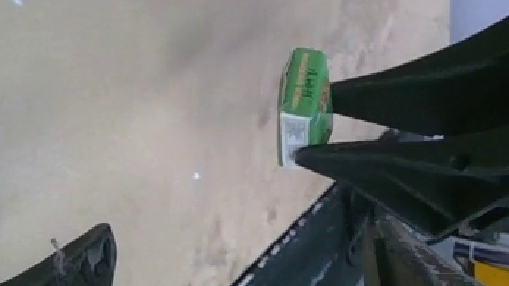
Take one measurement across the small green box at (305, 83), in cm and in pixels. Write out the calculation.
True size ~ 4.4 cm
Edge pixels: (305, 49), (305, 145)
Size in the image = 145 - 49 = 96 px
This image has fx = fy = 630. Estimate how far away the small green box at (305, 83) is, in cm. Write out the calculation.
Distance from the camera = focal length * true size / size in the image = 630 * 4.4 / 96 = 28.9 cm
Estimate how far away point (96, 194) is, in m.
0.325
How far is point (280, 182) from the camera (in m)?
0.491
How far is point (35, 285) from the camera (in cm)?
10.3
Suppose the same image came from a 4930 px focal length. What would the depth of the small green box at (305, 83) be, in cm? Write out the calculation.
Distance from the camera = focal length * true size / size in the image = 4930 * 4.4 / 96 = 226.0 cm
